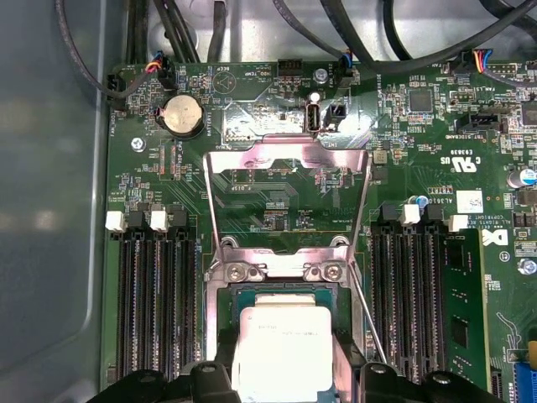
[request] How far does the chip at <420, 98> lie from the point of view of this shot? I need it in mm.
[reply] 172 mm
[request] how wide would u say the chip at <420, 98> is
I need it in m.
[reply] 0.011 m
